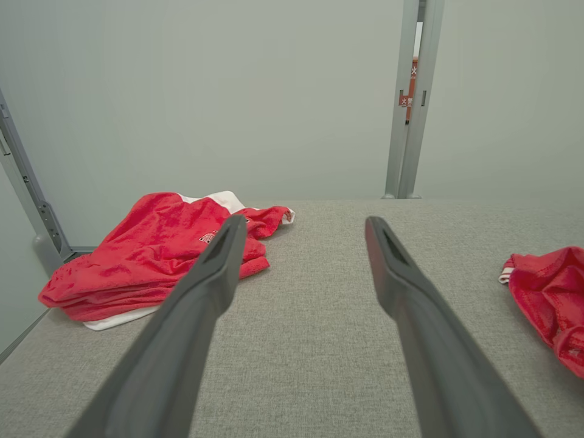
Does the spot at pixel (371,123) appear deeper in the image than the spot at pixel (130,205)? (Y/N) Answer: N
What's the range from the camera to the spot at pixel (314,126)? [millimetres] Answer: 714 mm
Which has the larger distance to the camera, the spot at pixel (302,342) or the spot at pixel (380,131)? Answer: The spot at pixel (380,131)
